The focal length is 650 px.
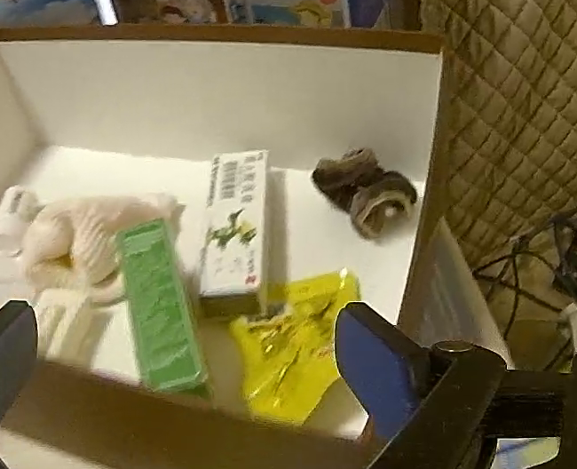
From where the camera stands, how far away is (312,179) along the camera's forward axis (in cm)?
46.3

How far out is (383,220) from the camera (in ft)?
1.384

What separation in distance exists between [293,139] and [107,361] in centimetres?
19.0

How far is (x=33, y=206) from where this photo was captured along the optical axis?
0.471 m

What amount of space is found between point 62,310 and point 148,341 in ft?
0.289

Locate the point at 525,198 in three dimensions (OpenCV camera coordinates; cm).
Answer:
(27.9, -3.6, 74.5)

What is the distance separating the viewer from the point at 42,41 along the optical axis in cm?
44.4

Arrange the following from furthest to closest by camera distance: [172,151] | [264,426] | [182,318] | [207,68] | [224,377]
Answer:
[172,151], [207,68], [224,377], [182,318], [264,426]

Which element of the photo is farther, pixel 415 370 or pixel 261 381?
pixel 261 381

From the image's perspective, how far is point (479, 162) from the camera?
2.234 feet

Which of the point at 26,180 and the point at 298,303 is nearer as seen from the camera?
the point at 298,303

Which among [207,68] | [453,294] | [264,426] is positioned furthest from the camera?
[207,68]

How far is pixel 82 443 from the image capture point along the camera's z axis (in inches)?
12.11

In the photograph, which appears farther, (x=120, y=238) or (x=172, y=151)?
(x=172, y=151)

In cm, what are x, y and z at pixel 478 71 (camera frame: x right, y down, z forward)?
(18.6, -15.1, 61.0)

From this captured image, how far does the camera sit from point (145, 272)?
0.349m

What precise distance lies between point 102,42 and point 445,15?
0.319m

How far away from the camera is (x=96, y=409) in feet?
0.847

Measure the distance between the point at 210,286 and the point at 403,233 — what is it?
13.0 cm

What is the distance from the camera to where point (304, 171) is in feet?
1.536

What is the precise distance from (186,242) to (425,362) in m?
0.345

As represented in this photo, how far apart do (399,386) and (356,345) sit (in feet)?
0.073

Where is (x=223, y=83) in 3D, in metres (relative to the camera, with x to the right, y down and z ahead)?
(-0.042, -0.099, 0.430)
